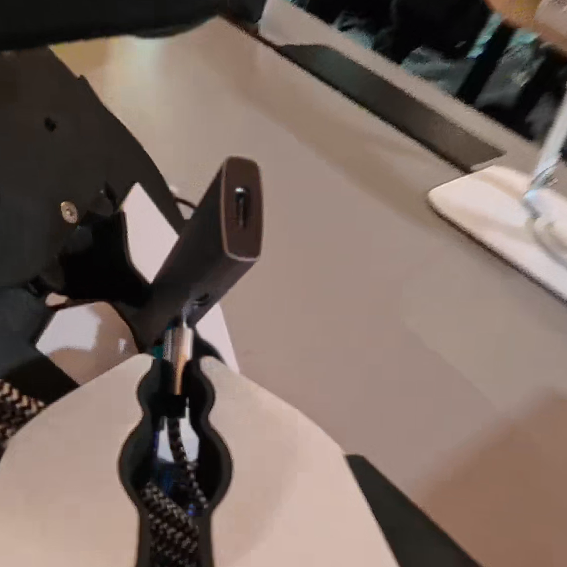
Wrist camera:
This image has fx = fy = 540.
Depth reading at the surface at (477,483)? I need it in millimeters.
Approximately 256 mm

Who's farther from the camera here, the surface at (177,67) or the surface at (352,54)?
The surface at (352,54)

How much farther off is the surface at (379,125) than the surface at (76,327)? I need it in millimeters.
Approximately 443 mm

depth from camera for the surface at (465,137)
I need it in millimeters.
Approximately 639 mm

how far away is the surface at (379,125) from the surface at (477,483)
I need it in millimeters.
Approximately 401 mm

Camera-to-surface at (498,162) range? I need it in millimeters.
Approximately 613 mm

